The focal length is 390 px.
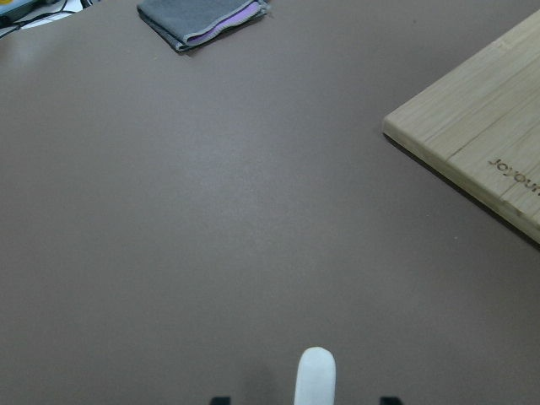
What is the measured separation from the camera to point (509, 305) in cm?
24.3

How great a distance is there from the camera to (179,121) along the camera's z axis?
37.4cm

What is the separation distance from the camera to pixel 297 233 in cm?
29.0

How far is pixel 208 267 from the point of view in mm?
284

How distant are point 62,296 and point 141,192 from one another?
99 millimetres

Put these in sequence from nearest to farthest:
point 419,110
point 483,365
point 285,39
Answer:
point 483,365 → point 419,110 → point 285,39

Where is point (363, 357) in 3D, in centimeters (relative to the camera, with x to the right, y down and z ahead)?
(5.6, 9.5, 23.7)

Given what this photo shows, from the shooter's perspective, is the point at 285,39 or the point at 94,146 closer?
the point at 94,146

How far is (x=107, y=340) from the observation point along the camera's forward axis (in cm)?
26.2

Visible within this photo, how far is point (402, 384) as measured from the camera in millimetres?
226

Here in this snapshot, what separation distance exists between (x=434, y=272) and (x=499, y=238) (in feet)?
0.17

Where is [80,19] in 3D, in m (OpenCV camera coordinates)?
(-0.247, -0.235, 0.504)

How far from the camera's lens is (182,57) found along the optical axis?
1.417 ft

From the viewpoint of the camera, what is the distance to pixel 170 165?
0.34m

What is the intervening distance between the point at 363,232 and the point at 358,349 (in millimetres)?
83

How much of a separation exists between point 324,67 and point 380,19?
3.87 inches

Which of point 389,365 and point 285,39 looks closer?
point 389,365

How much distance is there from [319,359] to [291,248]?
117 millimetres

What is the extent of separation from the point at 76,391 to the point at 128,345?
40 mm

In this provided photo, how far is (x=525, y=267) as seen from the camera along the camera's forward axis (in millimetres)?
255

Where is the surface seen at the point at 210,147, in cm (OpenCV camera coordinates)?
(-5.4, -4.9, 35.0)

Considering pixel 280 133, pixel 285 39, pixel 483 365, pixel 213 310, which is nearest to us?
pixel 483 365

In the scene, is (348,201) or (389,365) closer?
(389,365)
